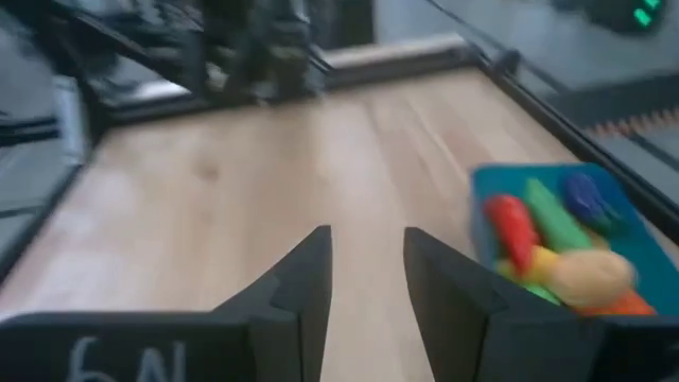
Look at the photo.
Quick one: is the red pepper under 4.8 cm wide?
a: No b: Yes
b
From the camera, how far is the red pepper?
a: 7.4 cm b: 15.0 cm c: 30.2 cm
c
